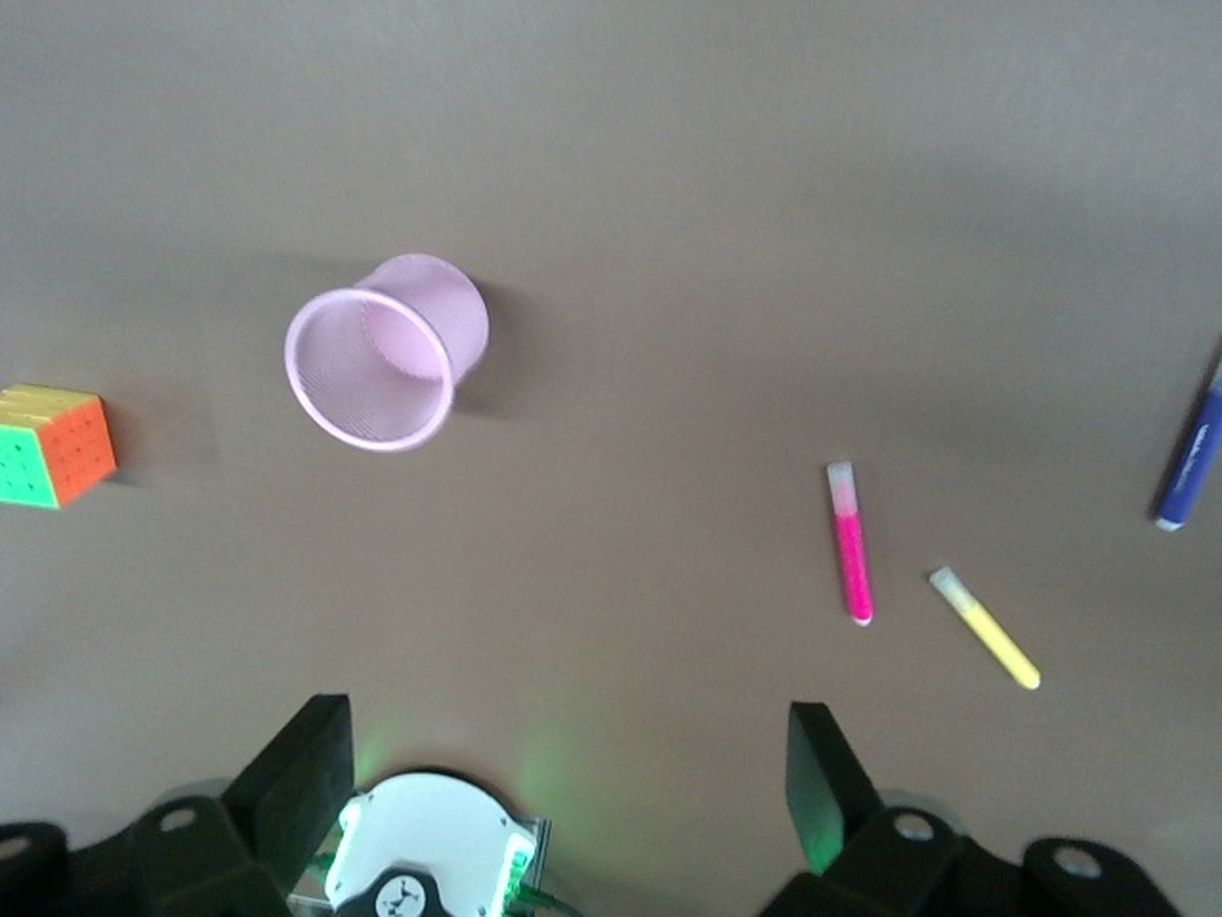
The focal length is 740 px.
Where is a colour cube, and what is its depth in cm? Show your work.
Pixel: (54, 446)
Edge pixels: (58, 390), (58, 507)
Apparent size = 507 - 390 = 117 px
True size ~ 8.3 cm
Distance from the camera = focal length * true size / apparent size = 740 * 8.3 / 117 = 52.5 cm
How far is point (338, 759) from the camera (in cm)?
14.5
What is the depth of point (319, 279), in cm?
46.7
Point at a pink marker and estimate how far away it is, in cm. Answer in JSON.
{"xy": [850, 545], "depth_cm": 51.1}
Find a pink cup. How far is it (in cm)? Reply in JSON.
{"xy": [382, 354], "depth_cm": 47.9}
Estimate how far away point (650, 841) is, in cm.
69.3
